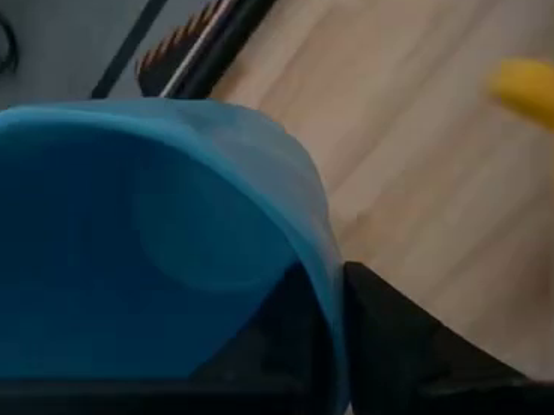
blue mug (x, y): (104,244)
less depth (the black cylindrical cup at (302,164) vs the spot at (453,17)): Not found
